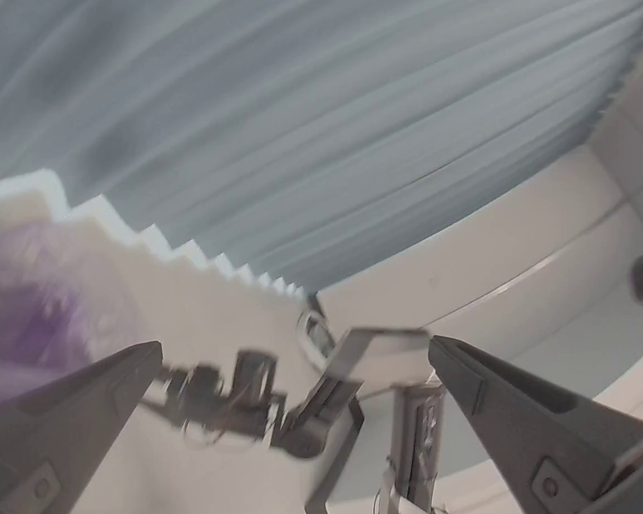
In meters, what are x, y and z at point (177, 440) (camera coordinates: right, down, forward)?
(-0.370, 0.515, 0.672)

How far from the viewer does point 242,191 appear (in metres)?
0.849

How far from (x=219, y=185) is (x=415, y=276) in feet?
5.746

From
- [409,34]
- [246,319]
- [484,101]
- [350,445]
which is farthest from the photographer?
[350,445]

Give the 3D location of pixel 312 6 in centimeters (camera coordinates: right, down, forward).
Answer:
(-0.5, -48.0, 42.6)

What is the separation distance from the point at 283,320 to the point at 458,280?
1.289 metres

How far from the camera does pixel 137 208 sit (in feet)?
2.374

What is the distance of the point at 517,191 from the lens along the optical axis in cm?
198.1

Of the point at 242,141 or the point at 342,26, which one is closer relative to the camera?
the point at 342,26

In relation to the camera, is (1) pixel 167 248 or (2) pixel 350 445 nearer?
(1) pixel 167 248

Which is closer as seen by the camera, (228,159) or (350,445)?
(228,159)

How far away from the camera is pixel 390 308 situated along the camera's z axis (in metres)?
2.148

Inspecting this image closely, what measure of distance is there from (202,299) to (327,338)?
1.154 metres

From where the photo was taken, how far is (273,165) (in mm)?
812

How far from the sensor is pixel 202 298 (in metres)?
1.067

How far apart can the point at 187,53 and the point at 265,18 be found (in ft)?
0.548

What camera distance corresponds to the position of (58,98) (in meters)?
0.317

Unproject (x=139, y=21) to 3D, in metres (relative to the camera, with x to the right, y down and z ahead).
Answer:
(-0.269, -0.342, 0.284)

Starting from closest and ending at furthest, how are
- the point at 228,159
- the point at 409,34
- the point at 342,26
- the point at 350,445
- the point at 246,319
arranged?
the point at 342,26
the point at 409,34
the point at 228,159
the point at 246,319
the point at 350,445

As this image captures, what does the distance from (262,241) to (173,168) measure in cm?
56.5

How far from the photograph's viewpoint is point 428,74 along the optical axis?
2.120 ft

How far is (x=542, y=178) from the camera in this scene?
6.306 ft

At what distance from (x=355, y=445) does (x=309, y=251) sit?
1.143 metres
